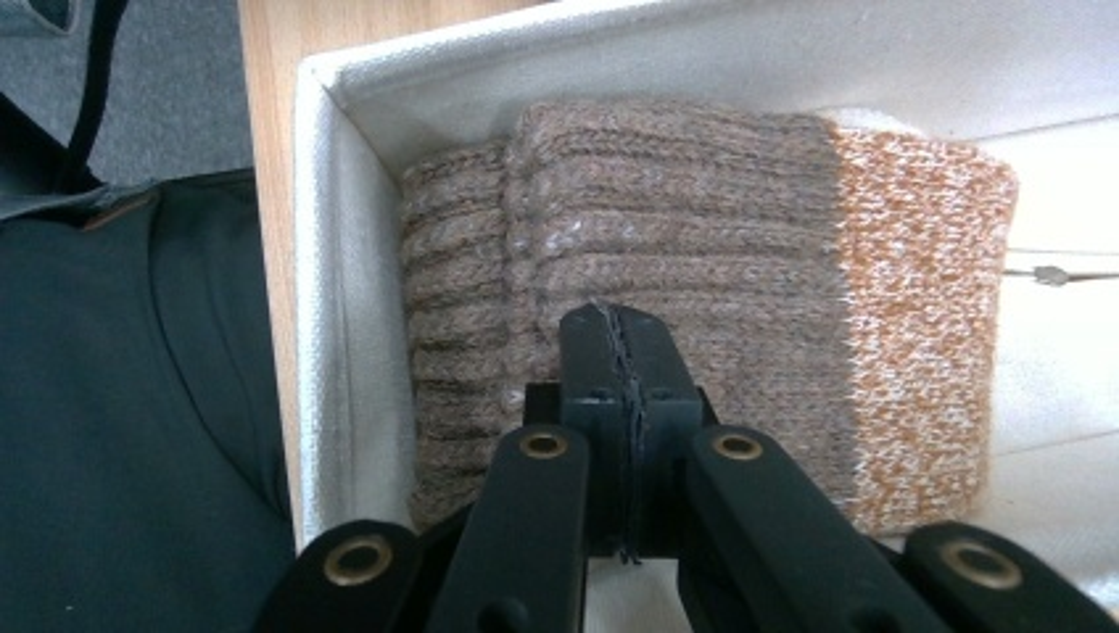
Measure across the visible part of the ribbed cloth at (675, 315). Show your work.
Physical span ≈ 12.9 cm
Edges: (409, 311), (992, 321)
Apparent span = √((992 - 409)² + (321 - 311)²) = 583 px
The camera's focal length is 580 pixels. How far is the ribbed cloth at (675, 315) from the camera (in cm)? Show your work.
Distance = focal length × physical span / apparent span = 580 × 12.9 / 583 = 12.8 cm
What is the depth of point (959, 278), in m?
0.122
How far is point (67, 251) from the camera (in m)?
0.260
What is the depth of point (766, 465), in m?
0.066
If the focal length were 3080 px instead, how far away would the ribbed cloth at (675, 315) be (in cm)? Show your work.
Distance = focal length × physical span / apparent span = 3080 × 12.9 / 583 = 68.2 cm
